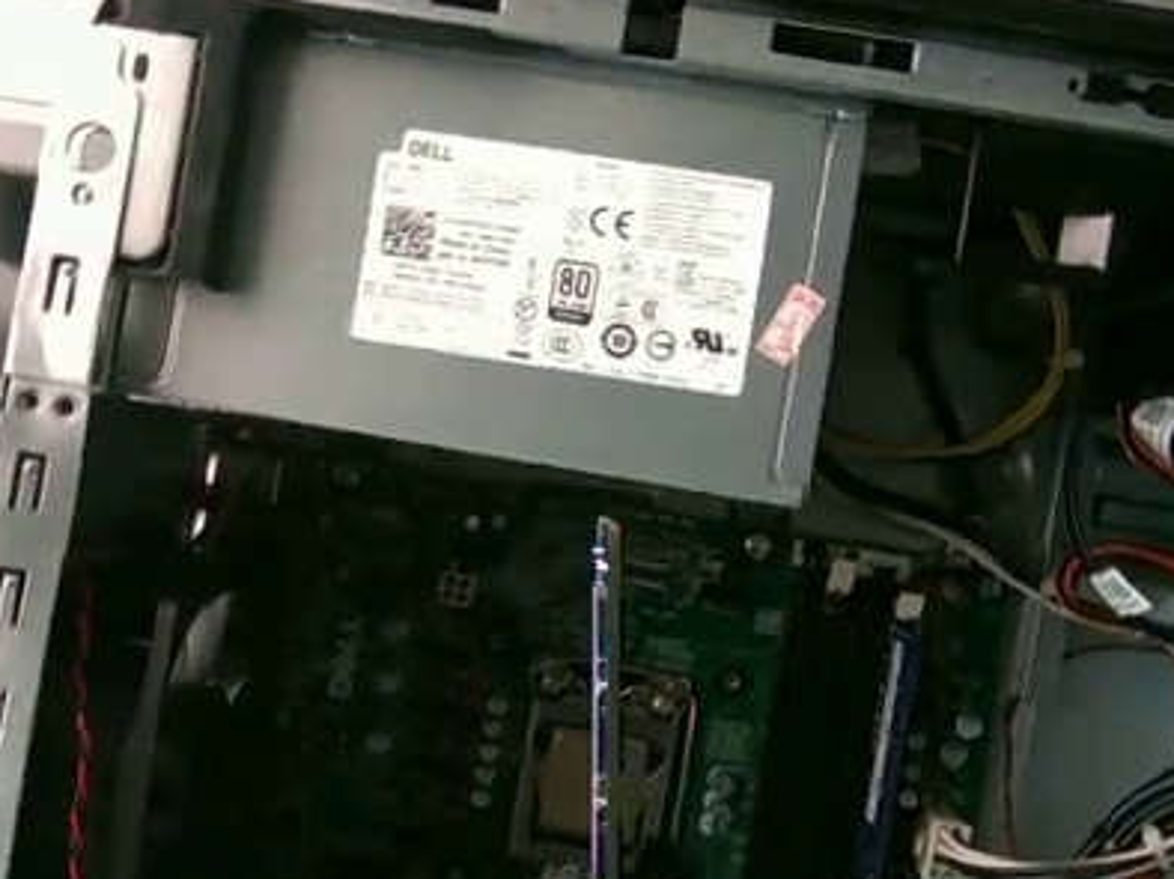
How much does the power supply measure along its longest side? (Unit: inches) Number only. 4.9
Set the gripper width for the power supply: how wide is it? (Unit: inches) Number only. 3.1
